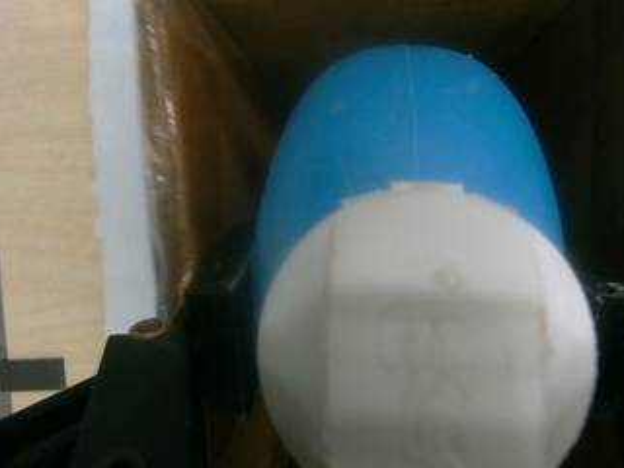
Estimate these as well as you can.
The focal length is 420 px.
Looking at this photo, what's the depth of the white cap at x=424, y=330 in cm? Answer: ~5.5 cm
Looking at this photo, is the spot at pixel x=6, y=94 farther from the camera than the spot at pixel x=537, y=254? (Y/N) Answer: Y
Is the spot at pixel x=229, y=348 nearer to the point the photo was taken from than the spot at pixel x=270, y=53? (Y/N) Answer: Y
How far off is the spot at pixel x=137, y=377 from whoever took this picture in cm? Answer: ~6.3 cm
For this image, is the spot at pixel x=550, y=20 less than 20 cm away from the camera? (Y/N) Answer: Y
